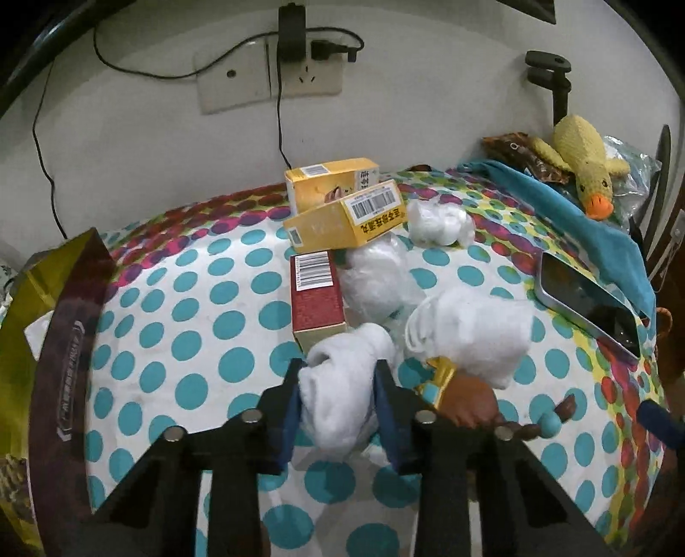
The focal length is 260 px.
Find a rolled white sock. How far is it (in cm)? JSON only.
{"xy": [338, 386], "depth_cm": 9.6}
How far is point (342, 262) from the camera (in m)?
0.163
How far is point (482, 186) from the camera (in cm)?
32.9
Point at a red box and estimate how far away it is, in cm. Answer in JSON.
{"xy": [317, 296], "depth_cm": 14.6}
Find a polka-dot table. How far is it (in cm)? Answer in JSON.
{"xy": [193, 326], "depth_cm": 16.9}
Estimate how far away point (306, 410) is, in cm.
9.6
